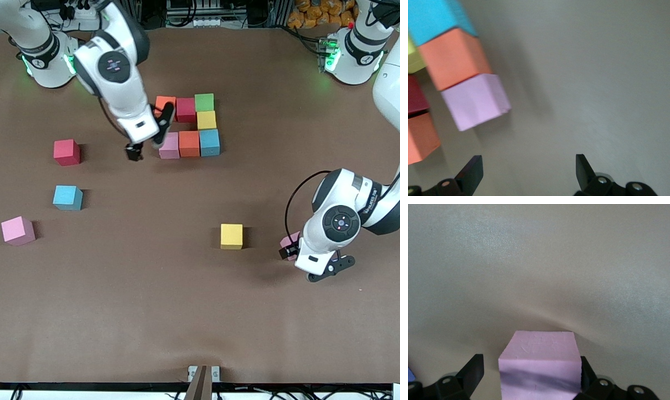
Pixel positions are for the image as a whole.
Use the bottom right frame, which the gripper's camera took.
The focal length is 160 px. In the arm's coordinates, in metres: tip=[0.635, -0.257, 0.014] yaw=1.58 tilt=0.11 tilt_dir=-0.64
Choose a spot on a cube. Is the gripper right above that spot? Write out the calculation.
Cube: pixel (539, 354)
Spot straight below the gripper: (530, 363)
Error right in the picture: about 0.013 m
Error up in the picture: about 0.028 m
Picture right, in the arm's axes = (cos(yaw), sin(yaw)) = (cos(1.58), sin(1.58)) = (-0.009, 1.000)
Picture up, in the arm's axes = (-sin(yaw), cos(yaw)) = (-1.000, -0.009)
Move = error right * picture right + error up * picture up = 0.013 * (-0.009, 1.000) + 0.028 * (-1.000, -0.009) = (-0.028, 0.013) m
New position = tip + move = (0.635, -0.257) + (-0.028, 0.013) = (0.607, -0.244) m
Length of the move = sqrt((-0.028)^2 + 0.013^2) = 0.031 m
Lined up (within 0.02 m)? 0.031 >= 0.02, so no
